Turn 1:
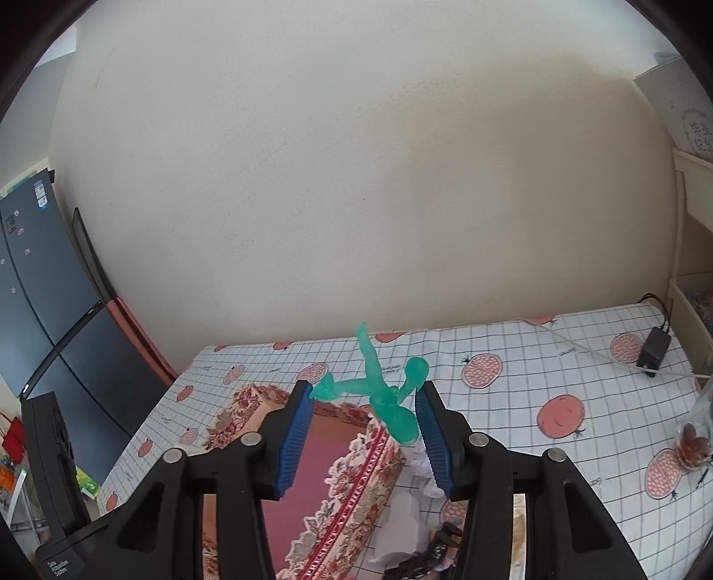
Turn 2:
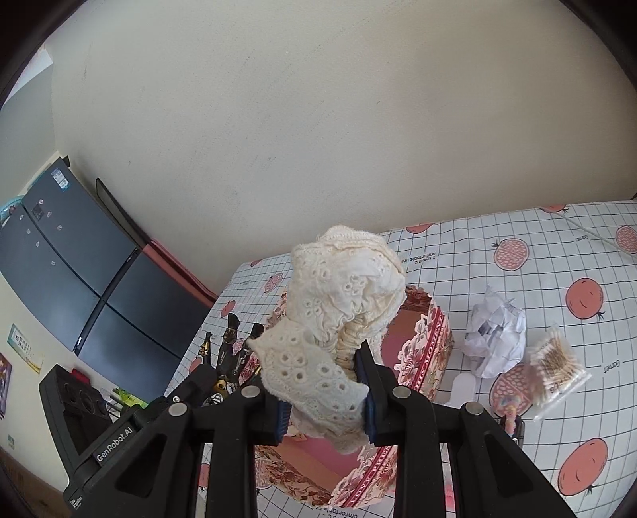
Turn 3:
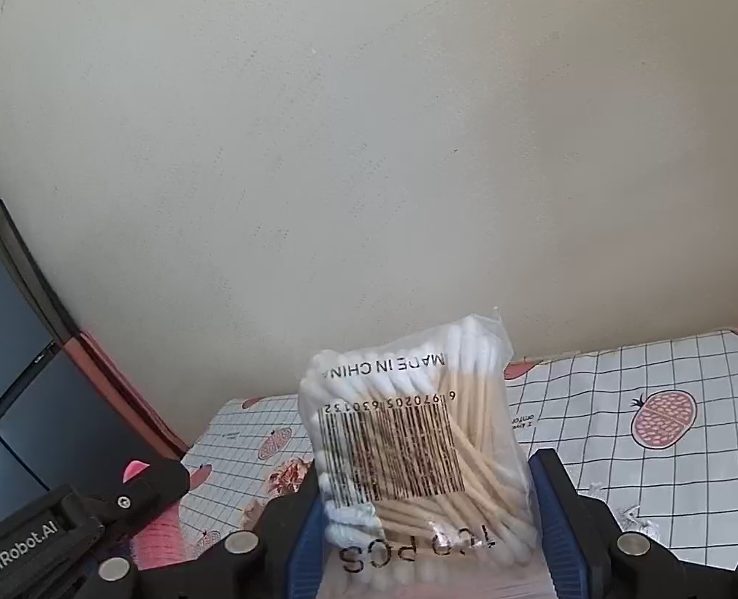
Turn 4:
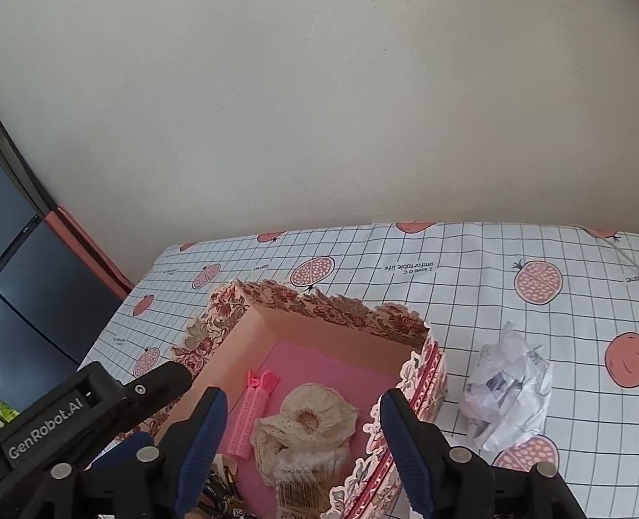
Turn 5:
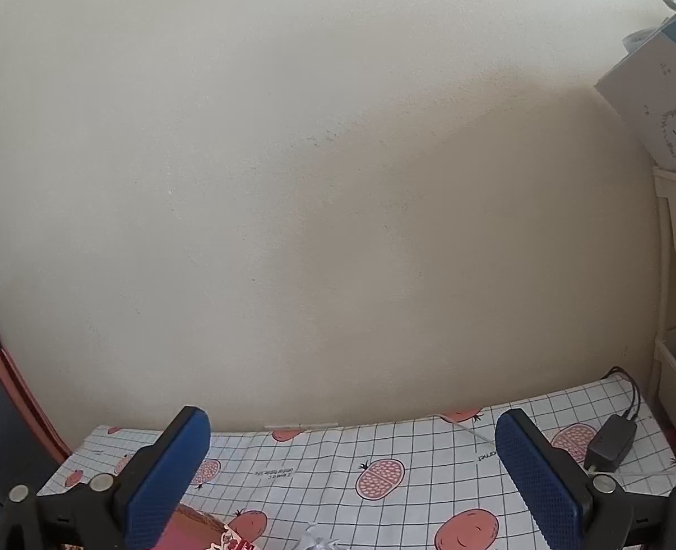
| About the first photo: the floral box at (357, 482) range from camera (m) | 0.228 |
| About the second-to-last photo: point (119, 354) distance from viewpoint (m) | 0.547 |
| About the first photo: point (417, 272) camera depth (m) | 0.513 |
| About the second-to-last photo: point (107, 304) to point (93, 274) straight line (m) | 0.179 |
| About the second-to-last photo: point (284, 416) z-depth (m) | 0.263 |
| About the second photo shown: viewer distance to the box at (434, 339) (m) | 0.227 |
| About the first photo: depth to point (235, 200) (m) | 0.542 |
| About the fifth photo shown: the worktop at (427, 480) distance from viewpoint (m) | 0.360 |
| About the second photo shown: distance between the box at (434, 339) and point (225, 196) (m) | 0.762 |
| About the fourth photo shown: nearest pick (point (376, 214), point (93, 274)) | point (376, 214) |
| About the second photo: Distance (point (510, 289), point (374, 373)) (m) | 0.309 |
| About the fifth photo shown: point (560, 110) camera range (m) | 0.337 |
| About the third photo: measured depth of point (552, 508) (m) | 0.083 |
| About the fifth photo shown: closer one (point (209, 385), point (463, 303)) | point (463, 303) |
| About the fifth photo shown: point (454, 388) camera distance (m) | 0.507 |
